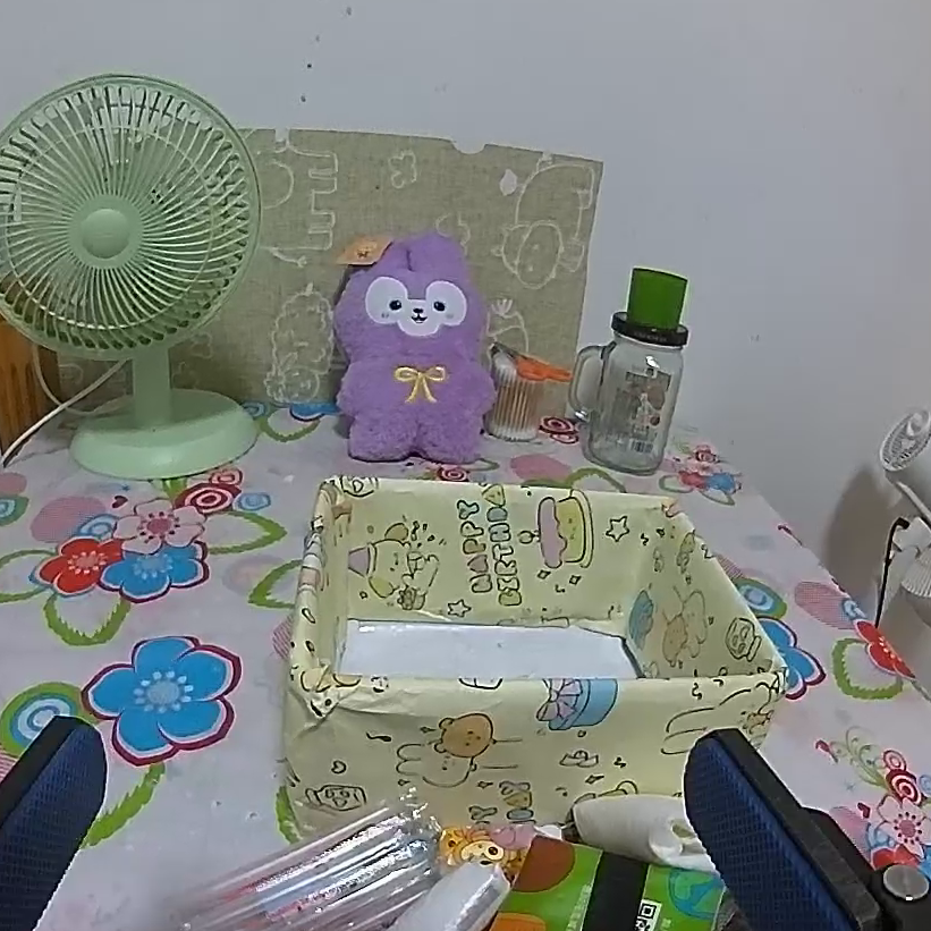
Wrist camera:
Input: How much is the width of the purple plush?
Output: 4.8 inches
Input: Tell me which of the green desk fan and the purple plush sits nearer to the lens.
Output: the green desk fan
